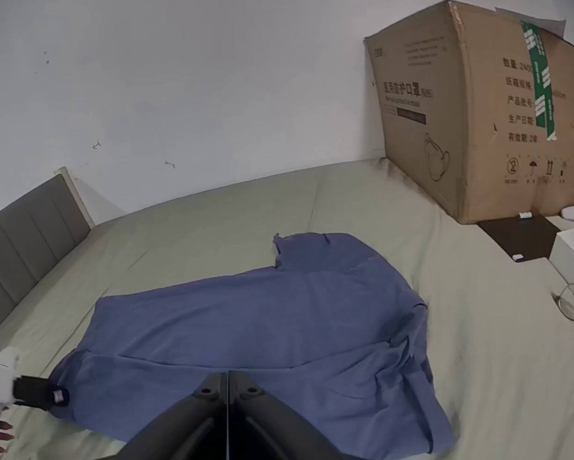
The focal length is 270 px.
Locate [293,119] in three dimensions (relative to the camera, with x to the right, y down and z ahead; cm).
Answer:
(4.2, -44.2, 103.1)

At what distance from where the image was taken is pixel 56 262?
87.3 cm

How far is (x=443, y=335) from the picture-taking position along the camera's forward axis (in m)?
0.332

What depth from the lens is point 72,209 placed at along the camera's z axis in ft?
3.411

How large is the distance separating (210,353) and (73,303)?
505mm

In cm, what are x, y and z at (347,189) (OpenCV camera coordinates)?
(19.3, -12.8, 83.3)

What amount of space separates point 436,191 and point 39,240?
4.854 ft

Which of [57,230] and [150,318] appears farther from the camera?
[57,230]

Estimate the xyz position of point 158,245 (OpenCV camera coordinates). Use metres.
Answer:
(-0.390, 0.042, 0.748)

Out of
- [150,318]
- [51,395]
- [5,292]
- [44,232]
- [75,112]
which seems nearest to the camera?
[51,395]

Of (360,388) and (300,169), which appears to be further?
(300,169)

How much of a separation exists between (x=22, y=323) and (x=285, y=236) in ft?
2.812

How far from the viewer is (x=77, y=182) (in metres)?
1.081

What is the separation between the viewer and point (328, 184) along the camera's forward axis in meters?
0.901

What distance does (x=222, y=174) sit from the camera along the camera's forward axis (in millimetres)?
1126

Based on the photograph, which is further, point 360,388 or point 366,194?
point 366,194

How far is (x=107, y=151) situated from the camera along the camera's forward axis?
40.49 inches

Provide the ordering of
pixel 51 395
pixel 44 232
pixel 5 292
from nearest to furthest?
pixel 51 395 → pixel 5 292 → pixel 44 232

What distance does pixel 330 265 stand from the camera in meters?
0.493

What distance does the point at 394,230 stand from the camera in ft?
1.916

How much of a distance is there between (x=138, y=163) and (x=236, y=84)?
0.570 m

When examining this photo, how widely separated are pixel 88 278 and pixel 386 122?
3.963 feet

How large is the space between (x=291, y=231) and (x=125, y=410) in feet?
1.713
